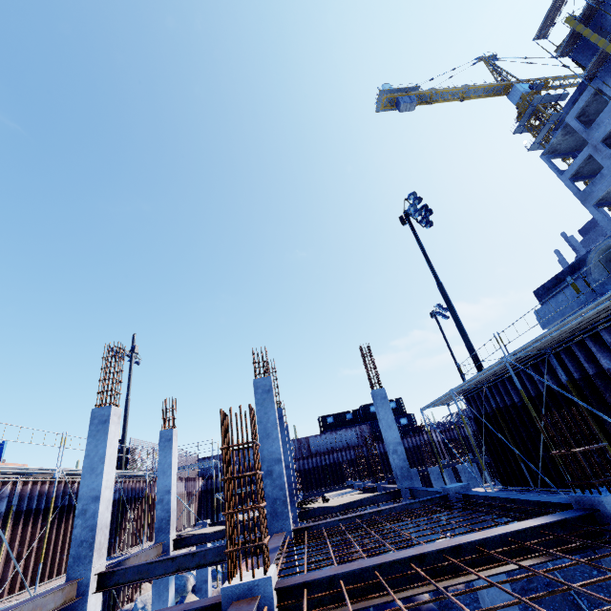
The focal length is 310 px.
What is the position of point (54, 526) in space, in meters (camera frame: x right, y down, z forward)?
(-11.29, 9.95, 13.76)

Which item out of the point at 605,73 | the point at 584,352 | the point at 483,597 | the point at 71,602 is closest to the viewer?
the point at 71,602

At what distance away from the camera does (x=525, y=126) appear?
48.1m

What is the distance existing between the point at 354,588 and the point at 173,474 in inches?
471

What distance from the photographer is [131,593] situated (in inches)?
730

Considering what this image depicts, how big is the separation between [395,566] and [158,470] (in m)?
12.3

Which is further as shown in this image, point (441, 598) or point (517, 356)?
point (517, 356)

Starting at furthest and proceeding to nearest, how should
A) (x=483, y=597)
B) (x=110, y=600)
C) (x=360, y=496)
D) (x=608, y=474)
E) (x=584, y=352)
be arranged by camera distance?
(x=110, y=600), (x=360, y=496), (x=584, y=352), (x=483, y=597), (x=608, y=474)

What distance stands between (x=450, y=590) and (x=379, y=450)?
83.7 ft

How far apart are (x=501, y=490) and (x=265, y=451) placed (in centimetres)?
1058

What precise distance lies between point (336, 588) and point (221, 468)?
3848cm

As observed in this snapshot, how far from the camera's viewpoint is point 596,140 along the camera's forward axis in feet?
95.0

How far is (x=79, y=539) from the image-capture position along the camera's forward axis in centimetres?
787

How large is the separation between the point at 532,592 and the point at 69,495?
19.4 m

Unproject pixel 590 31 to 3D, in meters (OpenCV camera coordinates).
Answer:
(24.19, -23.22, 25.94)

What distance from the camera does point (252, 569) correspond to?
3756mm

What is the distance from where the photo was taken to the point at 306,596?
379 centimetres

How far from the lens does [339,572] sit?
3.80 metres

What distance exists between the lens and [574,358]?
9.04 meters

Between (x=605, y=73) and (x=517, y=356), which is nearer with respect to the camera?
(x=517, y=356)

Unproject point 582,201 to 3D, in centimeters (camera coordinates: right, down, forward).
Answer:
(2820, -1053, 3106)

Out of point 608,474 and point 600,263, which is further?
point 600,263

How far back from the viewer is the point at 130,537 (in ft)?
63.0
